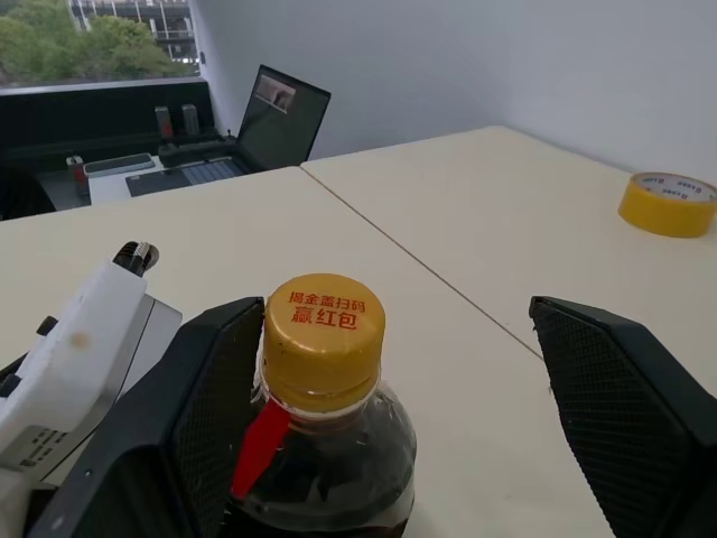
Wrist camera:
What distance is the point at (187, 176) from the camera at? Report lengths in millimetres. 912 mm
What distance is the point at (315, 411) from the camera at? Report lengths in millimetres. 93 mm
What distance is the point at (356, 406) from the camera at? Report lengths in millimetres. 98 mm
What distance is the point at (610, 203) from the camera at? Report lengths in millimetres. 516 mm
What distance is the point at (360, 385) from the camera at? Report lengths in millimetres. 94 mm
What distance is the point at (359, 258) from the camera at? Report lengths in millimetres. 418 mm
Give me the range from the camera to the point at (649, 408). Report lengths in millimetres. 64 mm
